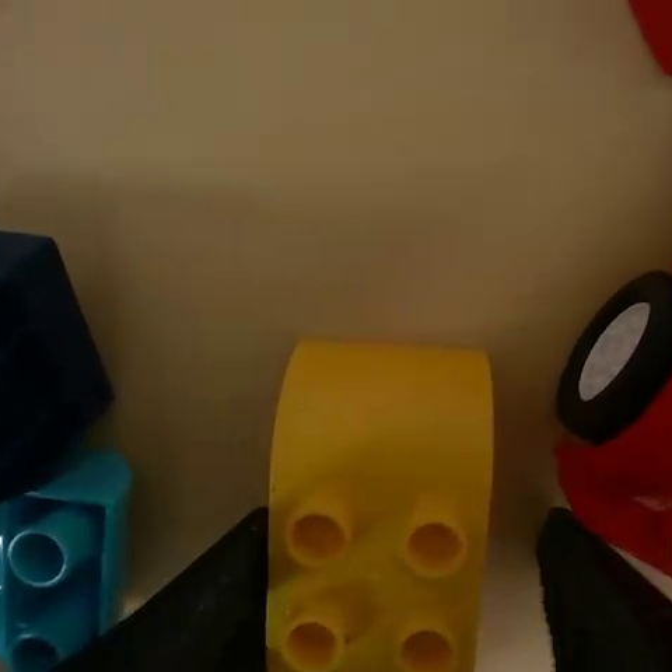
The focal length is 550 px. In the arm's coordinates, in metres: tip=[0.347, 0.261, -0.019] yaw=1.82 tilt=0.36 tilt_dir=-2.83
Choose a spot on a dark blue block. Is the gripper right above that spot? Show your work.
Dark blue block: at (9, 364)
Where the gripper would land: (408, 539)
Offset right in the image ≈ -0.054 m
Offset up in the image ≈ 0.033 m
Image right, in the arm's axes = (cos(yaw), sin(yaw)) = (cos(1.82), sin(1.82)) = (-0.247, 0.969)
Image up, in the arm's axes = (-sin(yaw), cos(yaw)) = (-0.969, -0.247)
Move = offset right * image right + offset up * image up = -0.054 * (-0.247, 0.969) + 0.033 * (-0.969, -0.247) = (-0.019, -0.060) m
Target = tip + move = (0.347, 0.261) + (-0.019, -0.060) = (0.328, 0.201) m
Distance to move = sqrt((-0.019)^2 + (-0.060)^2) = 0.063 m
Lined up (within 0.02 m)? 0.063 >= 0.02, so no
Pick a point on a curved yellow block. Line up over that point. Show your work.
Curved yellow block: at (382, 436)
Where the gripper would land: (408, 539)
Offset right in the image ≈ -0.003 m
Offset up in the image ≈ 0.022 m
Image right, in the arm's axes = (cos(yaw), sin(yaw)) = (cos(1.82), sin(1.82)) = (-0.247, 0.969)
Image up, in the arm's axes = (-sin(yaw), cos(yaw)) = (-0.969, -0.247)
Move = offset right * image right + offset up * image up = -0.003 * (-0.247, 0.969) + 0.022 * (-0.969, -0.247) = (-0.021, -0.008) m
Target = tip + move = (0.347, 0.261) + (-0.021, -0.008) = (0.326, 0.253) m
Distance to move = sqrt((-0.021)^2 + (-0.008)^2) = 0.022 m
Already lined up (within 0.02 m)? 0.022 >= 0.02, so no
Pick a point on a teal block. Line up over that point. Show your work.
Teal block: at (65, 548)
Where the gripper would land: (408, 539)
Offset right in the image ≈ -0.050 m
Offset up in the image ≈ 0.006 m
Image right, in the arm's axes = (cos(yaw), sin(yaw)) = (cos(1.82), sin(1.82)) = (-0.247, 0.969)
Image up, in the arm's axes = (-sin(yaw), cos(yaw)) = (-0.969, -0.247)
Move = offset right * image right + offset up * image up = -0.050 * (-0.247, 0.969) + 0.006 * (-0.969, -0.247) = (0.007, -0.050) m
Target = tip + move = (0.347, 0.261) + (0.007, -0.050) = (0.354, 0.211) m
Distance to move = sqrt(0.007^2 + (-0.050)^2) = 0.050 m
Already lined up (within 0.02 m)? 0.050 >= 0.02, so no
